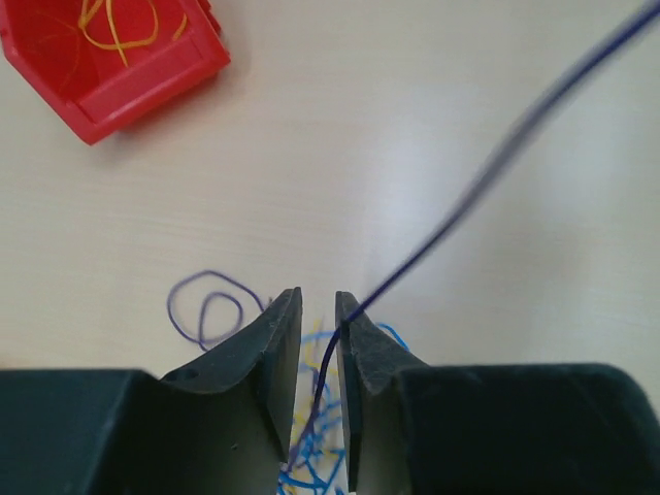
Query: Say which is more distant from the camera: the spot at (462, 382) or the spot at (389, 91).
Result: The spot at (389, 91).
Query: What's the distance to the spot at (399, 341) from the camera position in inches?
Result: About 9.1 inches.
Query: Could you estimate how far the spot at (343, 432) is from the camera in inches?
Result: About 2.0 inches.
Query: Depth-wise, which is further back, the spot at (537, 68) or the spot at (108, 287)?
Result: The spot at (108, 287).
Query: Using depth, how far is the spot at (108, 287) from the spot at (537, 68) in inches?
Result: About 12.6 inches.
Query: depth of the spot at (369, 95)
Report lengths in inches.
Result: About 10.6 inches.
